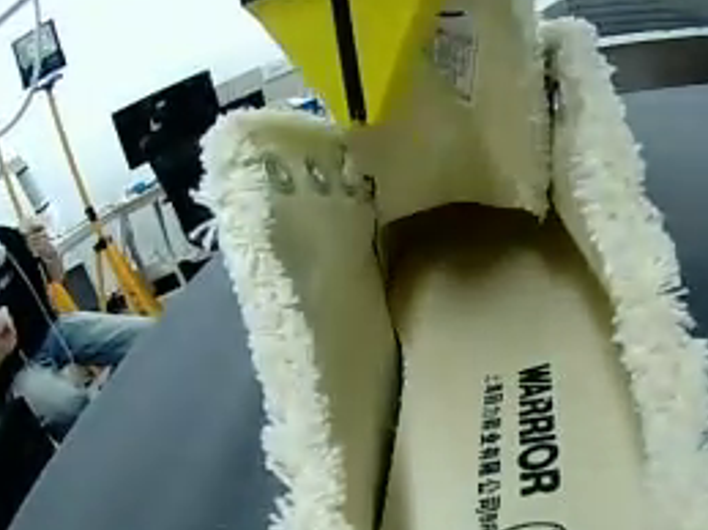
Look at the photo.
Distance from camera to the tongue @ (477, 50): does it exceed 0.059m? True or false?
true
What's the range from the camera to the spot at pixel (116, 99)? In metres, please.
3.26m
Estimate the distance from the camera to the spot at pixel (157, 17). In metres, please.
3.08m
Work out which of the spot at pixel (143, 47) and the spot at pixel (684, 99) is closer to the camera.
the spot at pixel (684, 99)
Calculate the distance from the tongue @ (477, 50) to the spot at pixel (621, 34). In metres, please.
2.79m
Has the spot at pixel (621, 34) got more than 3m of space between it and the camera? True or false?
false
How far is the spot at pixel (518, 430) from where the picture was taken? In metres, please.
0.10m
